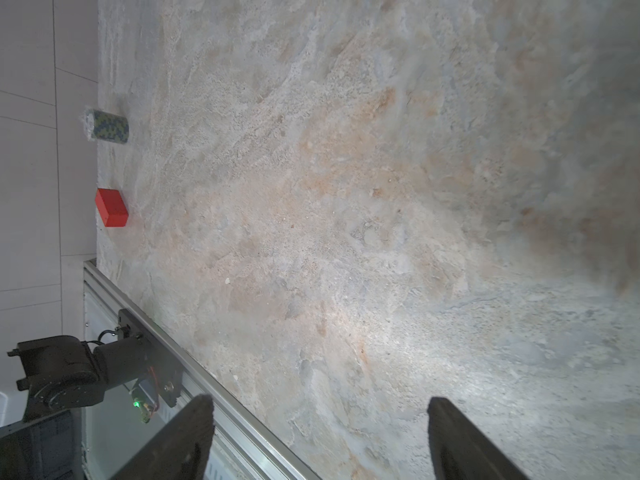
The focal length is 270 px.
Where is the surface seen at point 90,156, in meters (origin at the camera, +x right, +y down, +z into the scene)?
(-0.492, -0.166, 0.582)

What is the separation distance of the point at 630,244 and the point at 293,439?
0.299 meters

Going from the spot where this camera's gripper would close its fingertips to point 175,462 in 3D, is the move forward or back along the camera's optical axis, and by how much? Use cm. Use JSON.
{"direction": "back", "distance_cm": 2.9}

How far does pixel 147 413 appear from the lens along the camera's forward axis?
16.28 inches

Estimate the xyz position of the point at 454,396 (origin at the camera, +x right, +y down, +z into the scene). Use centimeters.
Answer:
(9.4, 10.2, 18.4)

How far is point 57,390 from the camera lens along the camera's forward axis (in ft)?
1.068

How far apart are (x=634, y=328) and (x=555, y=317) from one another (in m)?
0.030

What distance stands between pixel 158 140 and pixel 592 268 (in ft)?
1.589

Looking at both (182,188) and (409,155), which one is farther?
(182,188)

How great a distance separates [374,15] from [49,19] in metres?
0.634

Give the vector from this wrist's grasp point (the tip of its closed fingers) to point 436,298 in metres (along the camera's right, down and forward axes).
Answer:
(0.082, -0.016, 0.096)

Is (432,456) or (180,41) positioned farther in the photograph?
(180,41)

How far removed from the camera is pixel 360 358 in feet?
0.737

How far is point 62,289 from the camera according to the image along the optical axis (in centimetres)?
60.2

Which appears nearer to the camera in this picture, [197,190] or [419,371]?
[419,371]

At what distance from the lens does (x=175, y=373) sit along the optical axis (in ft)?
1.254

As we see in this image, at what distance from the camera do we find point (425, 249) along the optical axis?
0.191 metres

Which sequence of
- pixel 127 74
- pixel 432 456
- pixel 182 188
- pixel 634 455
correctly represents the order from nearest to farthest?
1. pixel 432 456
2. pixel 634 455
3. pixel 182 188
4. pixel 127 74

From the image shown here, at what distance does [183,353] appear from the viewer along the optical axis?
0.387 metres

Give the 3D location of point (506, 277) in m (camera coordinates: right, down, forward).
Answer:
(0.115, 0.022, 0.165)

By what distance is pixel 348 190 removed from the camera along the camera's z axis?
0.737ft

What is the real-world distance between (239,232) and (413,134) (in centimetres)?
20.3

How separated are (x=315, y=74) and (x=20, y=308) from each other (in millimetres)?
754

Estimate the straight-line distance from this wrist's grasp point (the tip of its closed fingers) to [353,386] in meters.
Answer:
0.154

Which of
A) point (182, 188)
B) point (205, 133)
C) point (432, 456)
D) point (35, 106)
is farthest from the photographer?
point (35, 106)

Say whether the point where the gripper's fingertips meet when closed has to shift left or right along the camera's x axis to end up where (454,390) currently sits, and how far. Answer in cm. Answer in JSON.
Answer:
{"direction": "right", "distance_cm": 9.4}

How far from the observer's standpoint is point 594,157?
0.143 meters
